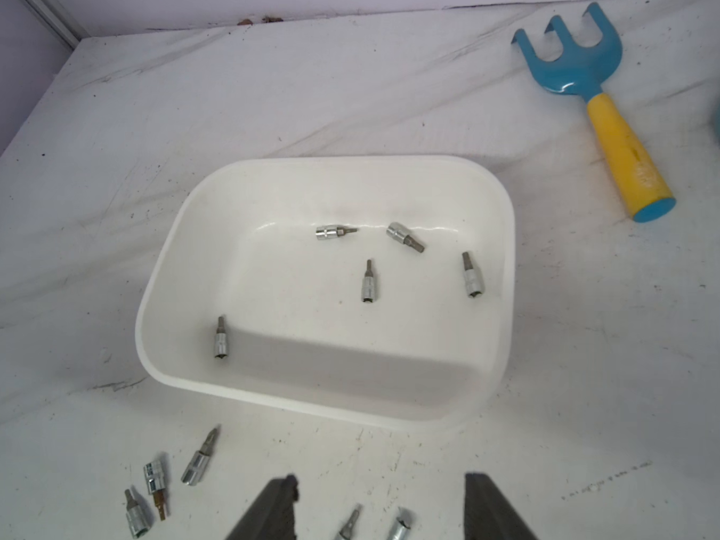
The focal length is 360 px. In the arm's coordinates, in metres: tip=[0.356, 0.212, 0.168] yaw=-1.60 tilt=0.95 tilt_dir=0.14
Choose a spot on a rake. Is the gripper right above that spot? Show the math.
Rake: pixel (589, 78)
Going straight down, the gripper lands at: (431, 489)
Gap right in the image ≈ 0.147 m
Gap up in the image ≈ 0.277 m
Image right, in the arm's axes = (cos(yaw), sin(yaw)) = (cos(-1.60), sin(-1.60)) = (-0.029, -1.000)
Image up, in the arm's axes = (-sin(yaw), cos(yaw)) = (1.000, -0.029)
Move = gap right · image right + gap up · image up = 0.147 · (-0.029, -1.000) + 0.277 · (1.000, -0.029) = (0.273, -0.155) m
New position = tip + move = (0.356, 0.212) + (0.273, -0.155) = (0.629, 0.057) m
Length of the move = √(0.273² + (-0.155)²) = 0.314 m
Lined up (within 0.02 m)? 0.314 ≥ 0.02, so no
